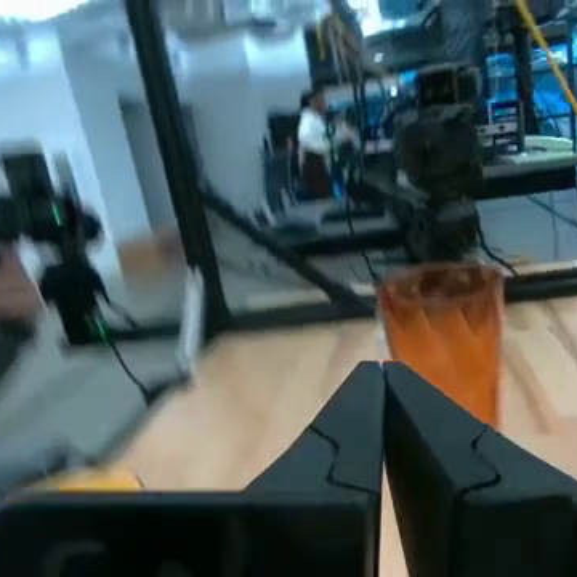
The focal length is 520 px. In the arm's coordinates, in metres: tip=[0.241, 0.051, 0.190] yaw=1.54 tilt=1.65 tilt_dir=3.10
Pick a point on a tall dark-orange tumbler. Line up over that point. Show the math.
Tall dark-orange tumbler: at (439, 327)
Where the gripper would land: below the image
Offset right in the image ≈ 0.040 m
Offset up in the image ≈ 0.193 m
Image right, in the arm's axes = (cos(yaw), sin(yaw)) = (cos(1.54), sin(1.54)) = (0.031, 1.000)
Image up, in the arm's axes = (-sin(yaw), cos(yaw)) = (-1.000, 0.031)
Move = offset right × image right + offset up × image up = 0.040 × (0.031, 1.000) + 0.193 × (-1.000, 0.031) = (-0.192, 0.046) m
New position = tip + move = (0.241, 0.051) + (-0.192, 0.046) = (0.049, 0.097) m
Length of the move = √((-0.192)² + 0.046²) = 0.197 m
Lined up already (within 0.02 m)? 0.197 ≥ 0.02, so no
